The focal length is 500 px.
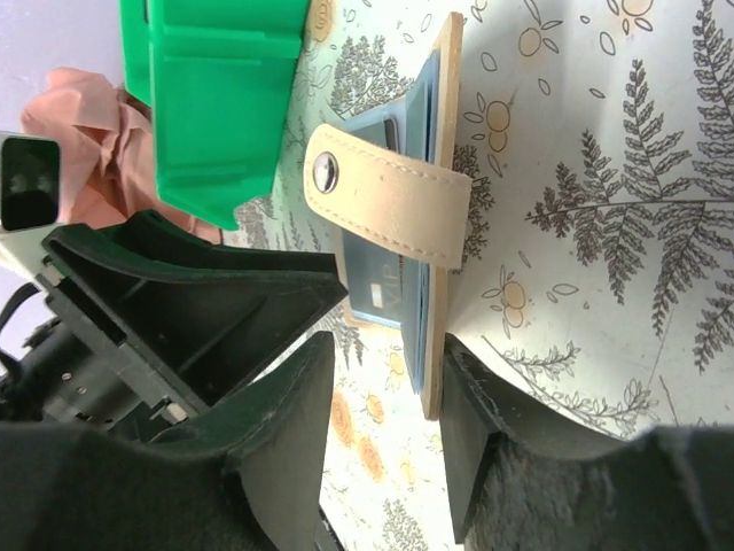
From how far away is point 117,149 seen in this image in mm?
489

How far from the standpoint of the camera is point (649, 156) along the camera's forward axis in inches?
4.72

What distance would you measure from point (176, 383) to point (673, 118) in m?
0.193

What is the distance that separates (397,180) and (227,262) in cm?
16.3

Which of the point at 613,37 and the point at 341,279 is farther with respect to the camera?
the point at 341,279

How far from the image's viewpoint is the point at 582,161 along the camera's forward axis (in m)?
0.137

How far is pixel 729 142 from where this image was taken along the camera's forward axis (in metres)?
0.104

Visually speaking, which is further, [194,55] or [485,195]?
[194,55]

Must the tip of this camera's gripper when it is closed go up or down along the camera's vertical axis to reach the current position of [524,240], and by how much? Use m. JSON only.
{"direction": "up", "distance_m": 0.031}

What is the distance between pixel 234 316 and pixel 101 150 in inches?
14.29

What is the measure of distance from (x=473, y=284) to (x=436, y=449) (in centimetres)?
8.9

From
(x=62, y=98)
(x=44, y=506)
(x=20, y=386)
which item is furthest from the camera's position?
(x=62, y=98)

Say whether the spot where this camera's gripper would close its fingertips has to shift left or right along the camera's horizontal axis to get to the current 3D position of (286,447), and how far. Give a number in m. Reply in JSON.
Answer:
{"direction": "left", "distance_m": 0.018}

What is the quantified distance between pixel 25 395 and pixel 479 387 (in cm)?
22.8

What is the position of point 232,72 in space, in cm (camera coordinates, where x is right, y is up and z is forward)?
(-7.2, 10.9, 27.0)

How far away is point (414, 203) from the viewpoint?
0.124 m

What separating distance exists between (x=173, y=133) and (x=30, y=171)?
0.075 metres

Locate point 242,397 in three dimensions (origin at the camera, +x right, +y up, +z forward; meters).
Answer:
(-0.023, -0.023, 0.094)

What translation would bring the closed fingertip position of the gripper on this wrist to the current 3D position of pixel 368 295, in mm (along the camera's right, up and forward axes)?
(-4, 11, 72)

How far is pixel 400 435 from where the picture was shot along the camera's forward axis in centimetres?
25.7

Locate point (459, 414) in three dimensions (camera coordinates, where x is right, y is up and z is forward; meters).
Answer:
(0.018, -0.027, 0.095)

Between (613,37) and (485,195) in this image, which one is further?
(485,195)

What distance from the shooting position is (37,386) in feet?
0.763

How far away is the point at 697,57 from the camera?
0.350 ft

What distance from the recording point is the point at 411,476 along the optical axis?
0.840 feet

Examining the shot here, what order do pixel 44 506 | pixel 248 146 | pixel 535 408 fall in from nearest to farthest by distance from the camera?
pixel 44 506, pixel 535 408, pixel 248 146

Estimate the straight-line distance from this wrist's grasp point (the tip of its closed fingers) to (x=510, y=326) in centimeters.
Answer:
5.1
